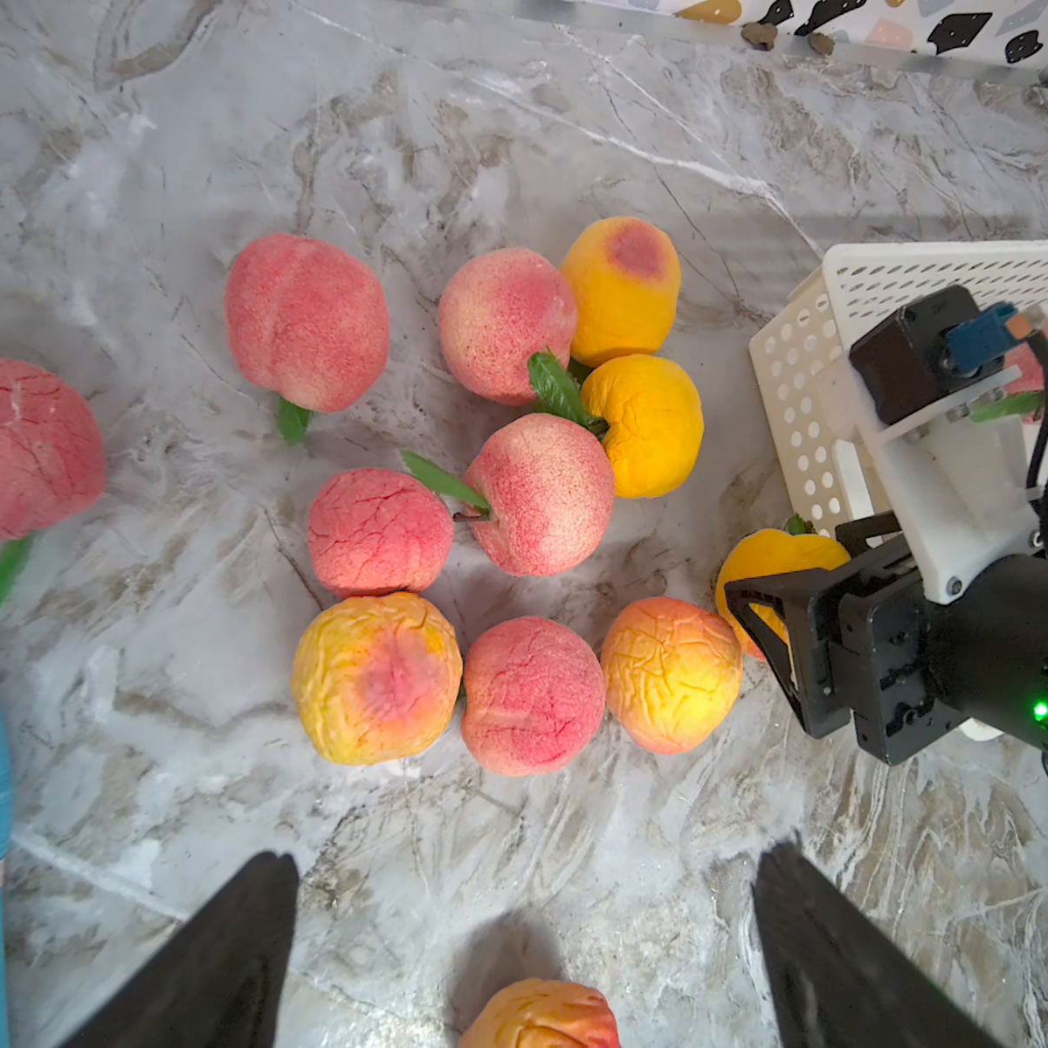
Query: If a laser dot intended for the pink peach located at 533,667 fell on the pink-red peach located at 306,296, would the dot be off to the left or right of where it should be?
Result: left
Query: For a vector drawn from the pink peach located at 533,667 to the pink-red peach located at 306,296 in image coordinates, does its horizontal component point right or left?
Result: left
